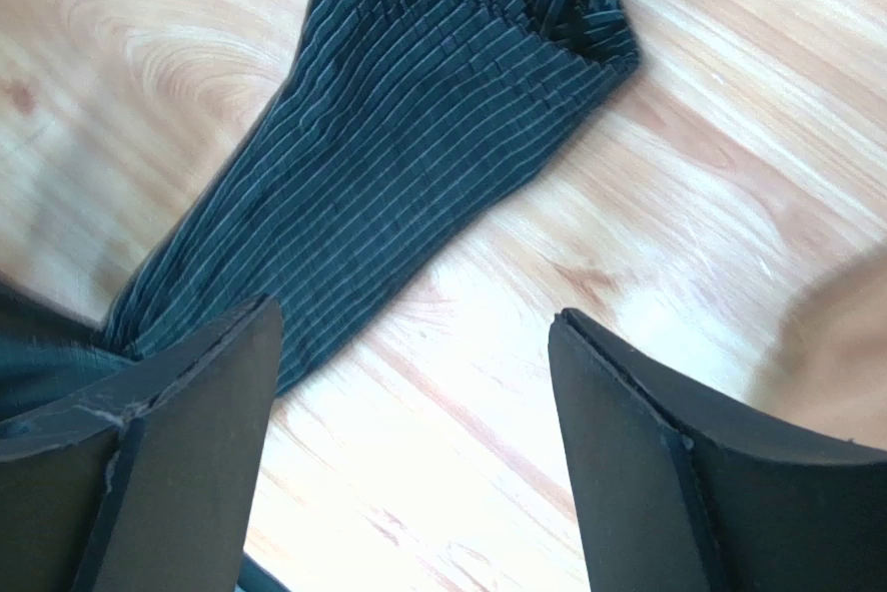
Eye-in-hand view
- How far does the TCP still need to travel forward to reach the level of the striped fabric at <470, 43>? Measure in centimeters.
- Along where the gripper points, the separation between its tips and the striped fabric at <470, 43> is 12.4 centimeters.
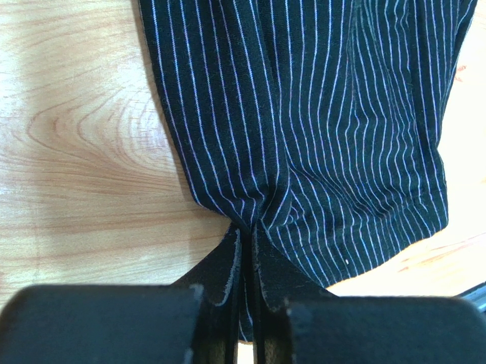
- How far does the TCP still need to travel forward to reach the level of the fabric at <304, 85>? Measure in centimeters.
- Along where the gripper points, the separation between its tips and the fabric at <304, 85> is 4.6 centimeters.
